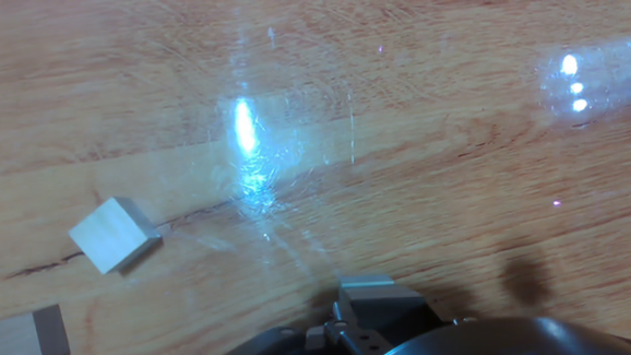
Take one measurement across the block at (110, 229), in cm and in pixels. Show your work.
Physical size ~ 3.2 cm
Edges: (95, 211), (134, 258)
Size in pixels = sqrt((134 - 95)**2 + (258 - 211)**2) = 61 px
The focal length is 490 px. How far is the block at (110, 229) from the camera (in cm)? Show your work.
Depth = focal length * physical size / size in pixels = 490 * 3.2 / 61 = 25.7 cm
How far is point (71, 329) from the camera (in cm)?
28.9
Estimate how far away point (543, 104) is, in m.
0.303
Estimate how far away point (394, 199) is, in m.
0.297
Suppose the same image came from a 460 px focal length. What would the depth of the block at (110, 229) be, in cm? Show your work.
Depth = focal length * physical size / size in pixels = 460 * 3.2 / 61 = 24.1 cm
